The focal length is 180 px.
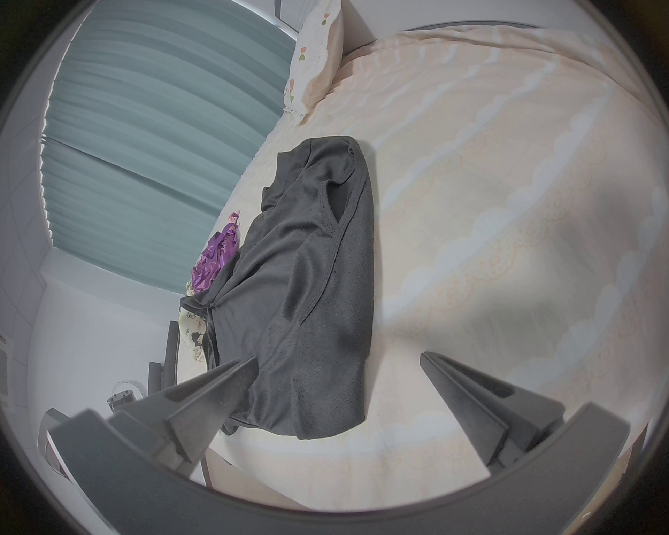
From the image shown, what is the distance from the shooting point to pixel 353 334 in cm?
11.8

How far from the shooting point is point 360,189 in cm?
15.7

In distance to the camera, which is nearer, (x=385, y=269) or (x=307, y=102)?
(x=385, y=269)

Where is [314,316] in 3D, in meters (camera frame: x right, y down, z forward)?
(-0.016, 0.041, 0.149)

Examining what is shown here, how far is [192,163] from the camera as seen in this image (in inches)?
44.91

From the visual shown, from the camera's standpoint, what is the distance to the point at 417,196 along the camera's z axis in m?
0.124

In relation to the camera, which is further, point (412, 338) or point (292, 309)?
point (292, 309)

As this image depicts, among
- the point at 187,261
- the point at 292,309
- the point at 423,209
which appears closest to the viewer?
the point at 423,209

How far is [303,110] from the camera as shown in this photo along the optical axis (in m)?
0.408

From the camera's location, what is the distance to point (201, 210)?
148.8 cm

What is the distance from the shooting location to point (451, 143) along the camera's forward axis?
11.3 cm

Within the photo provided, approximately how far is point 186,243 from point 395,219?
2.368 meters

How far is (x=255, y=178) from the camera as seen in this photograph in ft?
1.973

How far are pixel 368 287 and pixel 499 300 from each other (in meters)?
0.081

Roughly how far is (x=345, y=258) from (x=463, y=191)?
0.100 m

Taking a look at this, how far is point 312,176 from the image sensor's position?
225 mm

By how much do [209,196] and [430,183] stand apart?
189.2 cm

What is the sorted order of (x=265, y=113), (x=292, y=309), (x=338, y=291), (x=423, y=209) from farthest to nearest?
1. (x=265, y=113)
2. (x=292, y=309)
3. (x=338, y=291)
4. (x=423, y=209)

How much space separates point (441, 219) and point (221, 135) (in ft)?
5.506

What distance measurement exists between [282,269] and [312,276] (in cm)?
6.6

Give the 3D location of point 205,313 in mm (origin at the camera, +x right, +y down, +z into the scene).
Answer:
(-351, 124, 420)

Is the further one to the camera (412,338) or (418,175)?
(418,175)

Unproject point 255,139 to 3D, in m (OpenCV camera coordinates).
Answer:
(-0.624, -1.022, 1.188)
